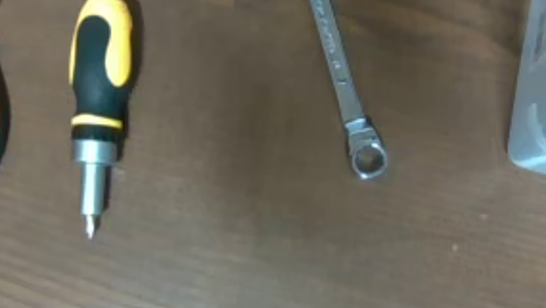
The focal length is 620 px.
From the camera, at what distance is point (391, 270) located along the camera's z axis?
0.309 meters

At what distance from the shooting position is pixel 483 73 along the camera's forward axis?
0.332 metres

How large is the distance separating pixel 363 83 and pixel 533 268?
0.126 m

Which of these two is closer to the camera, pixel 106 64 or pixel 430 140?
pixel 106 64

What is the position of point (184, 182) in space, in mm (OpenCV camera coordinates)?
(-45, 15, 315)

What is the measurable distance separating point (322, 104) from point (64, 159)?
13.6cm

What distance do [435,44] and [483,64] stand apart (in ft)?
0.087

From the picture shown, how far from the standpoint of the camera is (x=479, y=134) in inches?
12.79

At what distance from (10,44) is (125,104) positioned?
0.073 meters

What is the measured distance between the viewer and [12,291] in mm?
301

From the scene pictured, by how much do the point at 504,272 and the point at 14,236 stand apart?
246 millimetres

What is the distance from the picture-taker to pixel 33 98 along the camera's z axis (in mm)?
322

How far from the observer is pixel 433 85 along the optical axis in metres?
0.330

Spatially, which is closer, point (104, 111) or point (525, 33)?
point (104, 111)

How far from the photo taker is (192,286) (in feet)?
0.998

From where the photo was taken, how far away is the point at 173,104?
12.73 inches

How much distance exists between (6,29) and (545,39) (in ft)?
0.884

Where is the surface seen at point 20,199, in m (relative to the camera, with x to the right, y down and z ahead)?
(-0.129, 0.024, 0.310)

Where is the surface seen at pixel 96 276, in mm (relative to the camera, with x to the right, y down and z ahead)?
(-88, 61, 304)

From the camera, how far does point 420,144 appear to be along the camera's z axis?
12.71 inches
